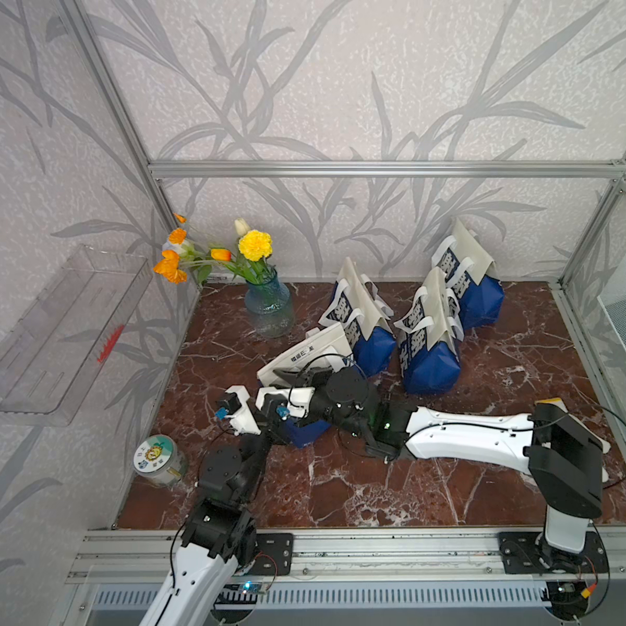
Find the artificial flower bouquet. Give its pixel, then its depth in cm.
(180, 254), 92.9 cm
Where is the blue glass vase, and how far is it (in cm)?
(269, 309), 101.0 cm
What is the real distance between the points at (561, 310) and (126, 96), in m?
1.263
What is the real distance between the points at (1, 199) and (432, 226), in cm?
93.3
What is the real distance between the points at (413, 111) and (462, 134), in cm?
13.3
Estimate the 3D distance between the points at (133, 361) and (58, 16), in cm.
70.4
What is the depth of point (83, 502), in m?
0.776
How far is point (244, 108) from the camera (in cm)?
87.2
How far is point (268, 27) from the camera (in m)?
0.757
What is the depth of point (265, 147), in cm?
94.0
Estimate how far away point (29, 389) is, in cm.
61.9
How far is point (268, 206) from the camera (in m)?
1.069
